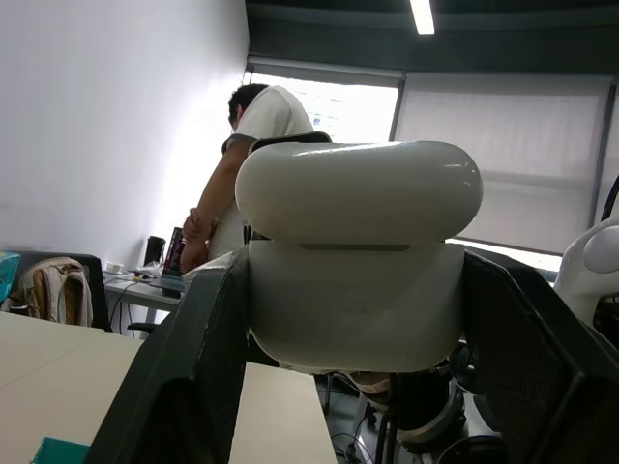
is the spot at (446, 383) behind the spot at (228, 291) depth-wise Yes
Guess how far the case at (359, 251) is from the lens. About 9.1 cm
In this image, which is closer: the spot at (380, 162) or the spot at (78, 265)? The spot at (380, 162)
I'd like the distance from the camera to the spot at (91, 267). About 120.9 cm
